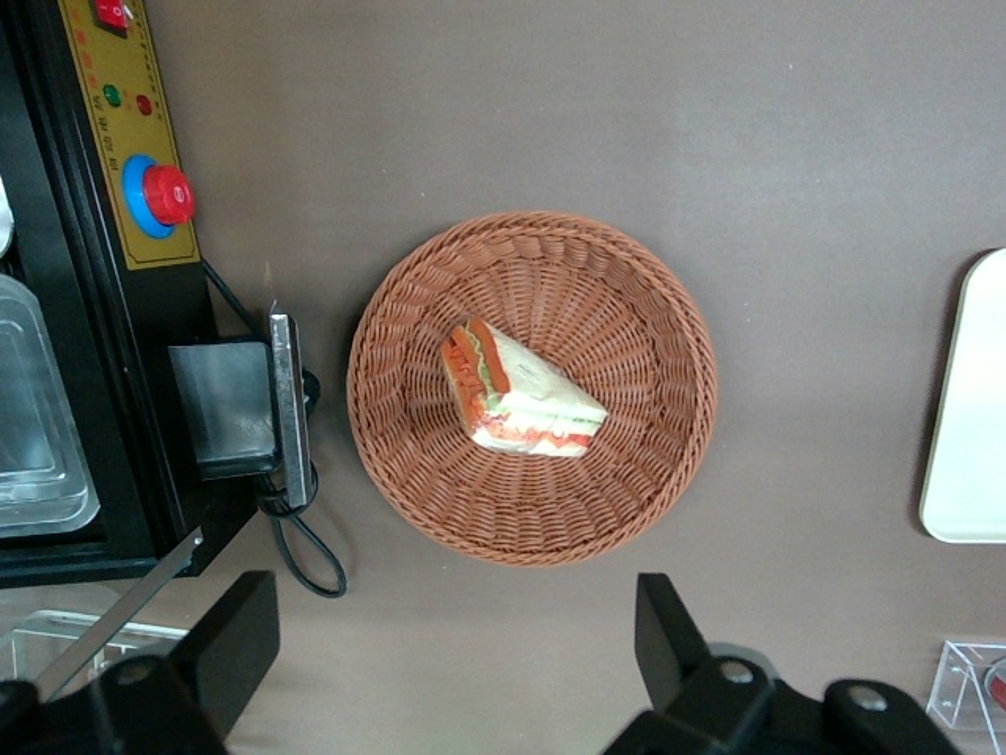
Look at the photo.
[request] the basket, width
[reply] The basket: about 28.9 cm.
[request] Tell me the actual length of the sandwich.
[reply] close to 14.6 cm
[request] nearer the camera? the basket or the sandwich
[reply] Looks like the sandwich.
